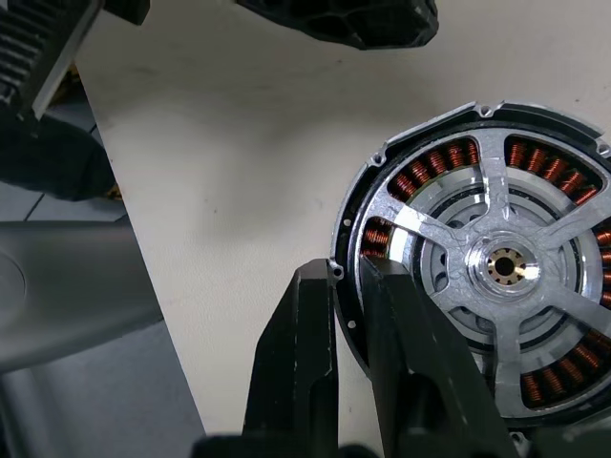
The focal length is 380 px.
The spoked rotor seen at (496,196) appears at a camera distance of 9.0 centimeters.
Comparing the motor housing seen at (383,160) with the point at (219,250), the object at greater depth is the point at (219,250).
The distance from the camera to the point at (214,443) is 4.9 centimeters.
Of the point at (540,71) and the point at (385,407), the one in front from the camera's view is the point at (385,407).
